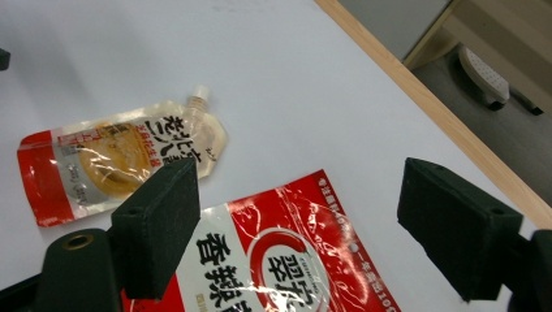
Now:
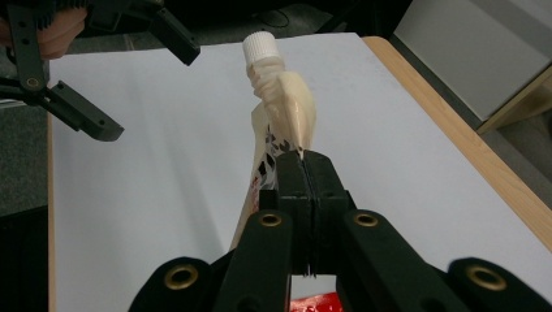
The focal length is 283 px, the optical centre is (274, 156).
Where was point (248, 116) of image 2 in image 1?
[163, 36]
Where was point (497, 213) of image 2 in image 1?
[410, 113]
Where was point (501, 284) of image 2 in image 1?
on the gripper
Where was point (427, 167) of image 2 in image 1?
[349, 78]
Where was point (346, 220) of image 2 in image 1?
on the gripper
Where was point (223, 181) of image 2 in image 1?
[143, 100]
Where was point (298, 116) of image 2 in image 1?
moved
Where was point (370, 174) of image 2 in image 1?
[297, 87]
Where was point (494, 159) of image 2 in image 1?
[405, 72]
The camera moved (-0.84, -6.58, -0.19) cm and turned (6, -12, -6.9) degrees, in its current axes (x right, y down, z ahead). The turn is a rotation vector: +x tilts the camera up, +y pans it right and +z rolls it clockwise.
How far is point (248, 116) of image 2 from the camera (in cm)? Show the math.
In image 1: (163, 36)
Lens distortion: small
Corrected for the turn = (163, 36) rotated by (-6, 12, 6.9) degrees = (242, 67)
Shift in y = 67 - 116 = -49 px
Pixels from centre = 67 - 156 = -89 px
Depth = (focal length * move down - pixels from centre * move ahead) / shift = (283 * (-6.58) - (-89) * (-0.19)) / (-49) = (-1862.14 - 16.91) / (-49) = -1879.05 / (-49) = 38.3 cm
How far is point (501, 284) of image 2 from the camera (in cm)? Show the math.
In image 1: it moves with the camera, so can't triangulate
Depth ≈ 5.3 cm
